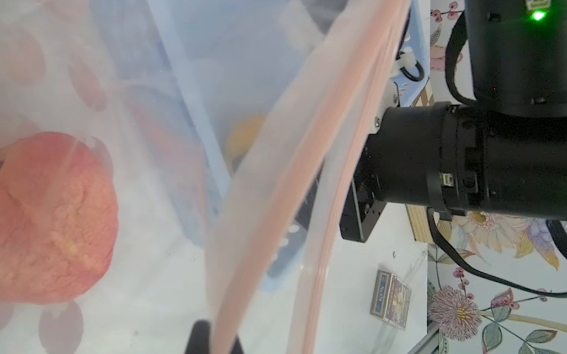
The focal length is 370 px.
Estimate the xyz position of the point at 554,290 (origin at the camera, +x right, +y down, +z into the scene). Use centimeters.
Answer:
(42.2, 16.3, 71.6)

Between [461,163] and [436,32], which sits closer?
[461,163]

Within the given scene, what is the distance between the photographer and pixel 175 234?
10.68 inches

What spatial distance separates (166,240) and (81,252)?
0.13m

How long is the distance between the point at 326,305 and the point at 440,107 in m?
0.31

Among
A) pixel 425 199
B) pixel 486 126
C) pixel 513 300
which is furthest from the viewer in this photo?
pixel 513 300

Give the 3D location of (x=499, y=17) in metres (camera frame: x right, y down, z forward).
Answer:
(0.082, -0.059, 0.157)

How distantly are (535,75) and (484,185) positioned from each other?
56 mm

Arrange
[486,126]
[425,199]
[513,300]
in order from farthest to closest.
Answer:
[513,300]
[425,199]
[486,126]

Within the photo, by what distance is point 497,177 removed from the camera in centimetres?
19.6

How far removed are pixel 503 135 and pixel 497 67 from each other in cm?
3.7

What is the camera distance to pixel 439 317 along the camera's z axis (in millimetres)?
818

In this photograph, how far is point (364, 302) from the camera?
0.55 metres

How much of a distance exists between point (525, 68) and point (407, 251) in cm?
53.4

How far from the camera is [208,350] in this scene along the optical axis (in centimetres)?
8.4

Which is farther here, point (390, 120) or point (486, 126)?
point (390, 120)

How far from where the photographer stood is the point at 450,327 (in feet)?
2.65

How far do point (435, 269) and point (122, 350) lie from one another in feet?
2.28

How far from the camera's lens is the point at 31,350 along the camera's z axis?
0.648ft

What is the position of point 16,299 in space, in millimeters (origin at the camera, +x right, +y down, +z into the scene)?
(-106, 46, 136)

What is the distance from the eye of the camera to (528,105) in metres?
0.17

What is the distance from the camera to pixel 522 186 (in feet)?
0.64
